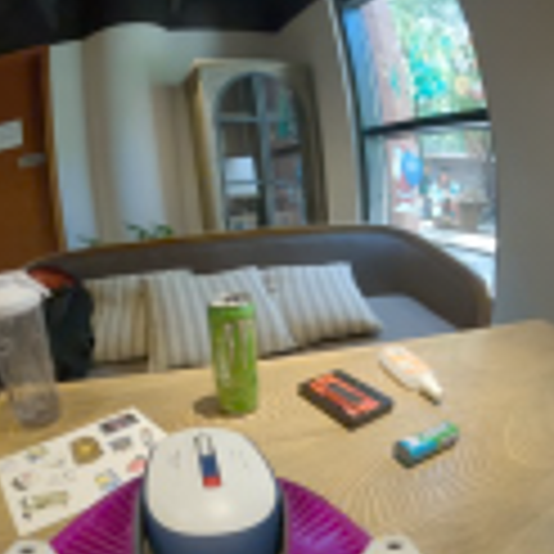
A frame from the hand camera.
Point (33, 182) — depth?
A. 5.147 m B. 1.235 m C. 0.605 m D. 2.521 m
D.
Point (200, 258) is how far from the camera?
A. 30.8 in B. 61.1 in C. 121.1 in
B.
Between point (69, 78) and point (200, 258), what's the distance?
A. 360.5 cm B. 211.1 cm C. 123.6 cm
B.
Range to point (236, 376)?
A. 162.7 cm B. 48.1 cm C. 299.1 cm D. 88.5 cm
B.
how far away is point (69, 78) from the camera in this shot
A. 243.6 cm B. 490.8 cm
A.
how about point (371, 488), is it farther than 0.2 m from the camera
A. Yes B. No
A.
